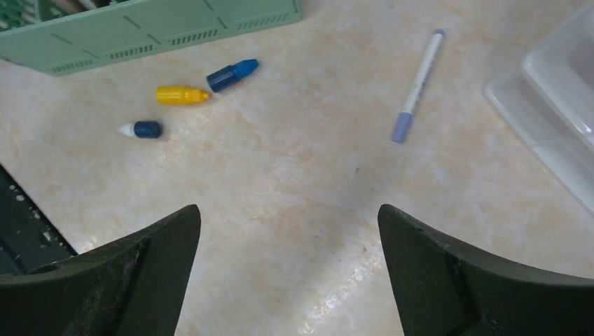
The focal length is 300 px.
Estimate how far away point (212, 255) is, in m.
0.340
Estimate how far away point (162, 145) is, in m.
0.356
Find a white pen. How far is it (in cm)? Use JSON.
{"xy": [405, 118], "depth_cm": 30.9}
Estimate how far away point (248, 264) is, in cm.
33.4
